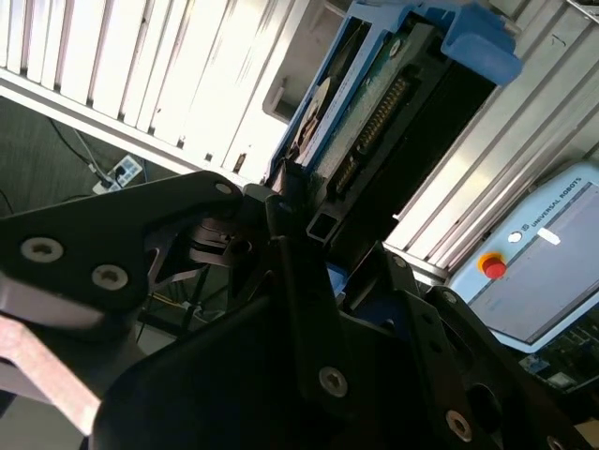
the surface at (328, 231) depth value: 4.7 in
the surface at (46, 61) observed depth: 17.2 in
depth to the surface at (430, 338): 3.5 in
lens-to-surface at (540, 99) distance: 17.6 in
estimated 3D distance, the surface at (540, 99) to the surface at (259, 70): 13.4 in
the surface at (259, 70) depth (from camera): 17.3 in
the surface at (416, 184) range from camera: 4.3 in
